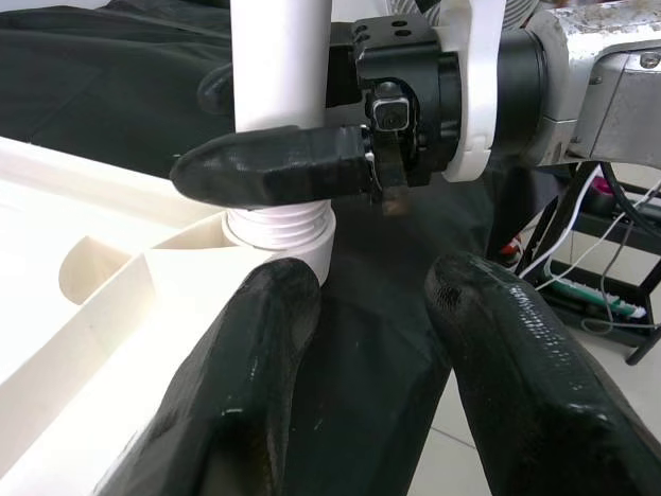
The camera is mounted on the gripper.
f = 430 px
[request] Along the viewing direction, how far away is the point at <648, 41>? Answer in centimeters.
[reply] Somewhere near 13.5cm.
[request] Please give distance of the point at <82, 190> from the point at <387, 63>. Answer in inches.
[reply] Estimated: 6.2in.
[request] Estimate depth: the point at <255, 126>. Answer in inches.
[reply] About 6.4in from the camera.
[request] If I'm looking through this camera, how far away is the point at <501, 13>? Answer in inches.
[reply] Its depth is about 5.1in.
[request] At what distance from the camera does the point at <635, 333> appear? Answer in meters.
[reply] 0.925m or so.
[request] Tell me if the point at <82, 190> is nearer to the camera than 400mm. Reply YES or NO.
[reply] YES.
